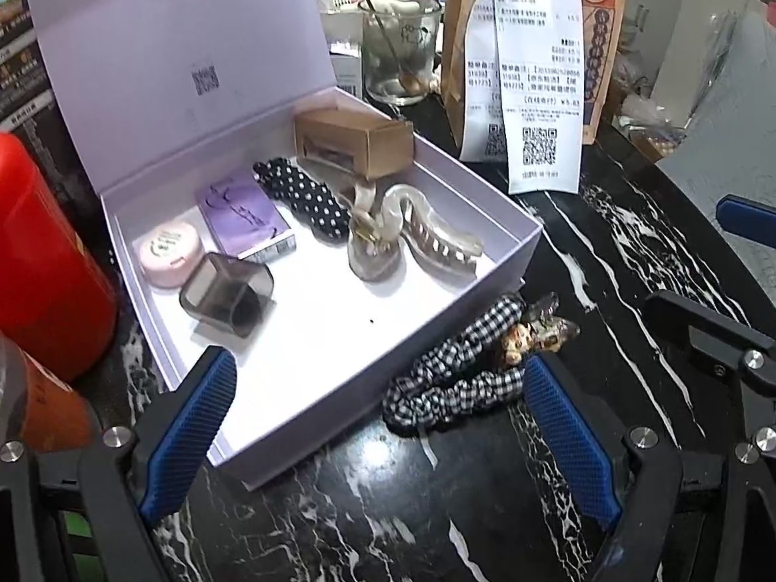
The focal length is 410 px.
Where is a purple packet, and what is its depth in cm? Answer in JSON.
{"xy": [245, 216], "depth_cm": 29.1}
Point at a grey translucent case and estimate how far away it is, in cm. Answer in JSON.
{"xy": [229, 296], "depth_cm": 22.3}
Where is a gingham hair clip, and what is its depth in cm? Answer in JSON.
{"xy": [459, 376], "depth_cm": 21.0}
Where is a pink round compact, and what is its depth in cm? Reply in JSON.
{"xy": [169, 256], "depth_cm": 25.7}
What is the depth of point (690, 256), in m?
0.29
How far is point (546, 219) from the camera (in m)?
0.32
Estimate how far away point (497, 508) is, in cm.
17.8
